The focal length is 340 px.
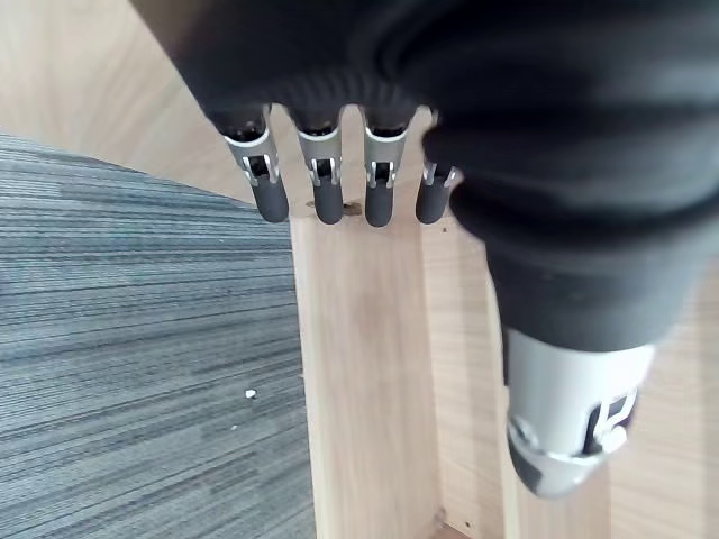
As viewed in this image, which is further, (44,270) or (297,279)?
(297,279)

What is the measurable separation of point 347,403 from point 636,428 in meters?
0.525

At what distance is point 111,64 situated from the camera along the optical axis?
0.270 metres

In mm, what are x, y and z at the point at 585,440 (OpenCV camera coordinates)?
(34, 26, 54)

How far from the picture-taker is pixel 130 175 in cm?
53.7

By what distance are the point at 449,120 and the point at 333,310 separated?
66.2 cm

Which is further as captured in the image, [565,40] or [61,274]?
[61,274]

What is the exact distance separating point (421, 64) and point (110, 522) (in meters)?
0.710

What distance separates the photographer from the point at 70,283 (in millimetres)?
482

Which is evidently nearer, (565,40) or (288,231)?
(565,40)

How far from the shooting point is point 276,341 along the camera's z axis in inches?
27.00

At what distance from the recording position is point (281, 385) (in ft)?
2.260

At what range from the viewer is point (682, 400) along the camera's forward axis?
0.540 m

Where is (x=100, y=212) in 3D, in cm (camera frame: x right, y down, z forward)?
(-40.1, -10.0, 50.9)

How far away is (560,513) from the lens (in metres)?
0.458

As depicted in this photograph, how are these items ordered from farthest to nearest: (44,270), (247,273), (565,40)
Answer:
(247,273) → (44,270) → (565,40)

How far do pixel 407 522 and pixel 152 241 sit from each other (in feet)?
2.695

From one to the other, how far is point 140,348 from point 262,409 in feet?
0.795

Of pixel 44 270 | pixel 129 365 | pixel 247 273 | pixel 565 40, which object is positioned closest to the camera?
pixel 565 40

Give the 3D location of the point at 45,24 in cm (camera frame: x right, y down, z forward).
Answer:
(-22.4, -17.7, 22.9)

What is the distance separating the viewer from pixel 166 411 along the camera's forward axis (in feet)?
1.816

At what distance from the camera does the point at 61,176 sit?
1.575ft

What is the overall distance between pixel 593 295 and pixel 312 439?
0.759 meters
